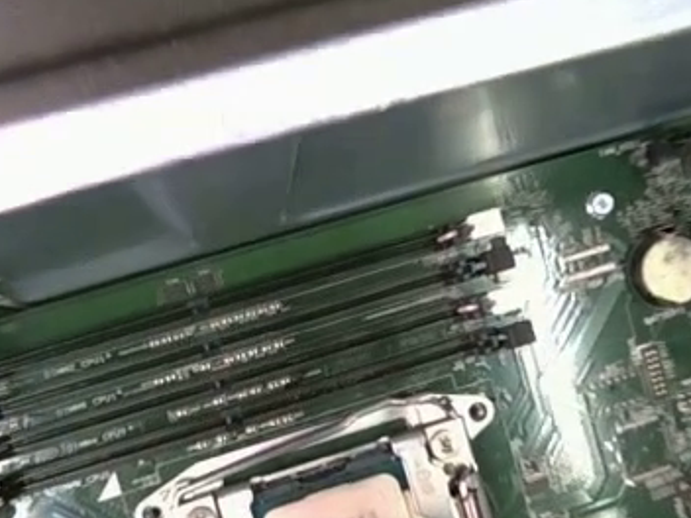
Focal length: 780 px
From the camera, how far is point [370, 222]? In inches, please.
Approximately 8.5in.
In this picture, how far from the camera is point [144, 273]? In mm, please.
Around 210mm.
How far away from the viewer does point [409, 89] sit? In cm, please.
Looks like 7.0cm.
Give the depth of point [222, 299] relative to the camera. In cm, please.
Maybe 21.1cm.
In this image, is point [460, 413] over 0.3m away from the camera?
No
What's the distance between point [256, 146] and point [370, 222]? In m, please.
That's roughly 0.147m.
